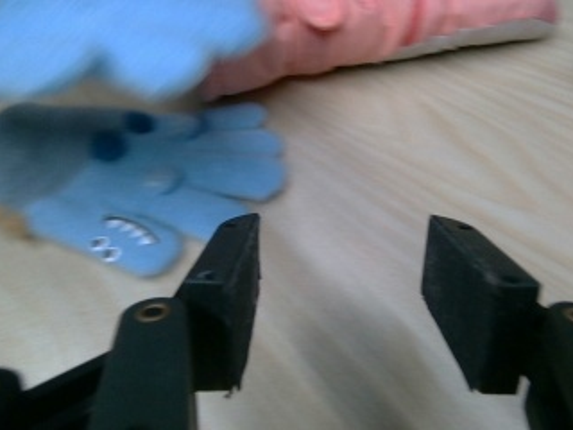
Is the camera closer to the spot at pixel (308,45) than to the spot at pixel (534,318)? No.
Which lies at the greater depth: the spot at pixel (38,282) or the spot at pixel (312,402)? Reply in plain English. The farther one is the spot at pixel (38,282).
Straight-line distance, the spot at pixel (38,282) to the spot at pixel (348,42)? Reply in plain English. roughly 161 mm
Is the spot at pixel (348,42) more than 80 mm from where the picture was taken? Yes.
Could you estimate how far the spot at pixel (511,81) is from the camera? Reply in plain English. About 179 mm from the camera.
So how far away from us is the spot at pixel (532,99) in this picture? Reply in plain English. It's 172 mm away.
